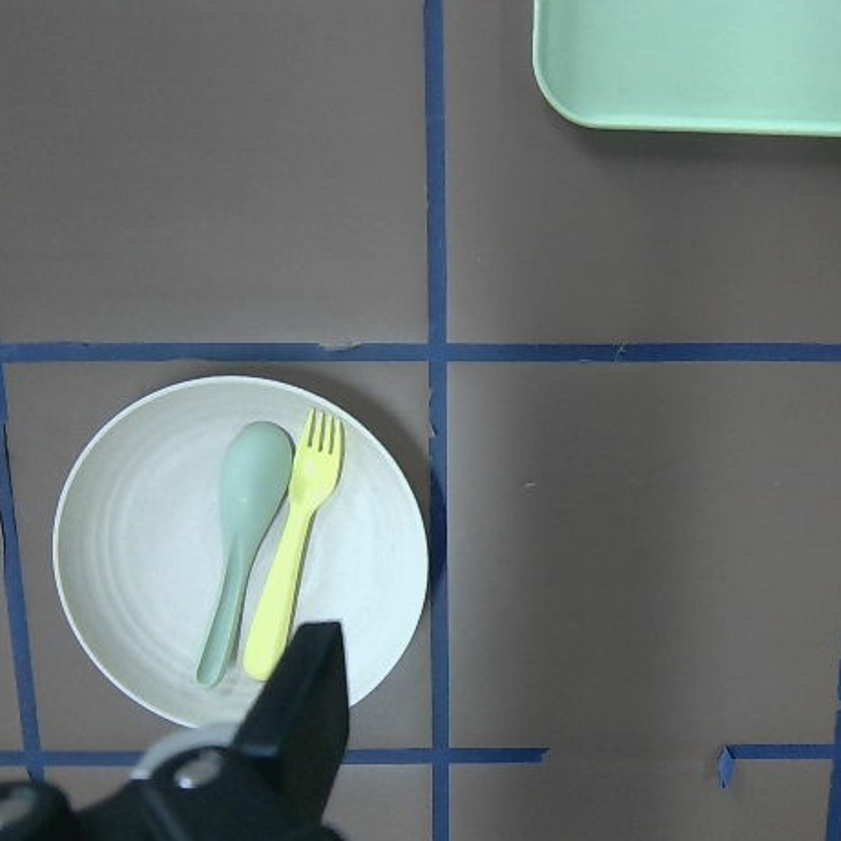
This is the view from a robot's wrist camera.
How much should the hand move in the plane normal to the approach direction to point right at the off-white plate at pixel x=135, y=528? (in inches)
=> Shift 9.5 inches to the left and 3.0 inches down.
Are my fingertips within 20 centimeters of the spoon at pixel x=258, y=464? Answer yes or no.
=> no
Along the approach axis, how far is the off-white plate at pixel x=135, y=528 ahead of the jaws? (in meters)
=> It's 0.296 meters.
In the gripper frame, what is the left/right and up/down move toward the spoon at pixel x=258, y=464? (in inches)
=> The alignment correction needed for the spoon at pixel x=258, y=464 in gripper coordinates is 6.6 inches to the left and 1.5 inches down.
